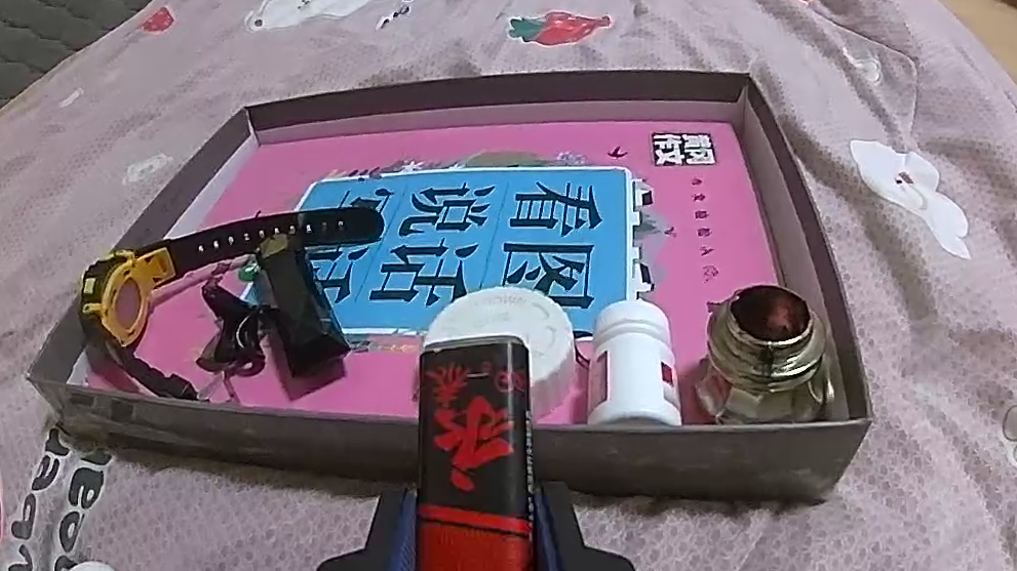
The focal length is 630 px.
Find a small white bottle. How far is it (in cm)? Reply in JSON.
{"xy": [628, 377], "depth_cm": 17.1}
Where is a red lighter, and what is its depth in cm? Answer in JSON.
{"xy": [474, 539], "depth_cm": 11.0}
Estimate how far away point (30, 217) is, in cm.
36.1
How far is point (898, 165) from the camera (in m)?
0.27
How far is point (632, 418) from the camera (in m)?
0.16
